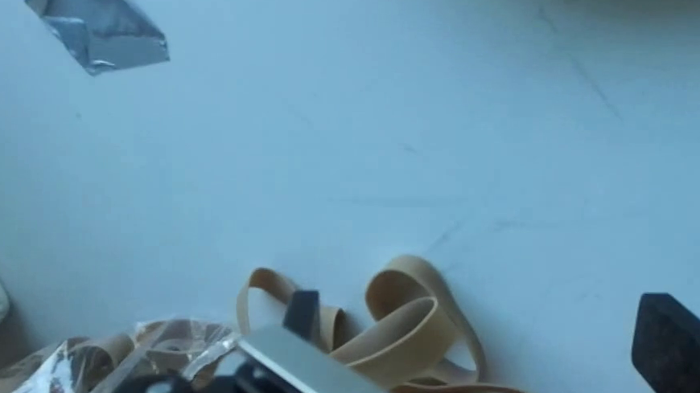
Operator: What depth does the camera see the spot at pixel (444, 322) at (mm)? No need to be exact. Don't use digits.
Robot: one hundred eighty-seven millimetres
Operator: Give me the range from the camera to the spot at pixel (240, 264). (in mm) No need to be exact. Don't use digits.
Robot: two hundred forty-seven millimetres
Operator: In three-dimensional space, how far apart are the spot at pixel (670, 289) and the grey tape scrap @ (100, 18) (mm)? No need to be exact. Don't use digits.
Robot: two hundred twenty-nine millimetres
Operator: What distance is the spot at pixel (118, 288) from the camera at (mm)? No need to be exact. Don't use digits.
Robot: two hundred eighty-nine millimetres
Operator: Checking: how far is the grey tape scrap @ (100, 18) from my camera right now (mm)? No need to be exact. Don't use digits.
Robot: two hundred forty-two millimetres
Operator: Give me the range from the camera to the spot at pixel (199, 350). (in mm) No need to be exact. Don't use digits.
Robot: two hundred forty-one millimetres
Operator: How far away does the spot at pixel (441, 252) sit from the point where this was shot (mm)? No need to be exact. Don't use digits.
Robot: two hundred two millimetres
